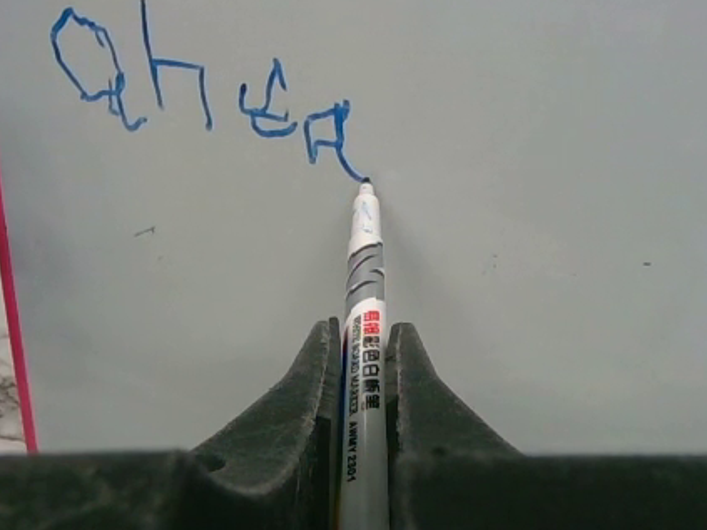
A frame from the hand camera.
(1) Say the depth of the point at (300, 40).
Solution: About 19.3 cm.
(2) How far off is the point at (470, 87) from whoever took this picture?
Solution: About 18.1 cm.
(3) What's the depth of the point at (69, 22) in this frame?
Solution: About 21.6 cm.
(4) Looking at this photo, what's the depth of the point at (590, 174)?
Solution: About 18.0 cm.
(5) Which object, the point at (284, 44) or the point at (181, 270), has more distance to the camera?
Solution: The point at (181, 270).
(6) Please tell me the depth of the point at (213, 40) as seen from the camera.
Solution: About 20.2 cm.
(7) Distance between the point at (213, 40) and the point at (590, 174) please
Solution: About 12.0 cm.
